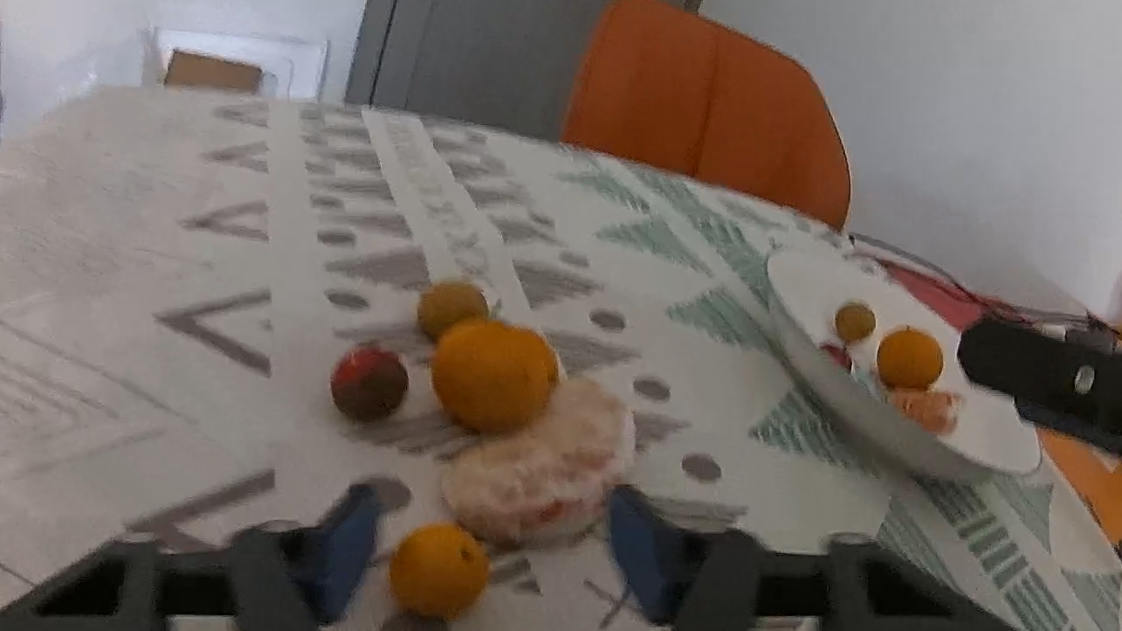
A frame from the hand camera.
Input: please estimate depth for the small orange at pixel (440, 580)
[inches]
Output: 5.9 inches
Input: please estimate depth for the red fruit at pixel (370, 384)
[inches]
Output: 7.9 inches
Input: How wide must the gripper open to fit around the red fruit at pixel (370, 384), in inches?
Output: 1.0 inches
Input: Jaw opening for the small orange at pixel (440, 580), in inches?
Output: 1.0 inches
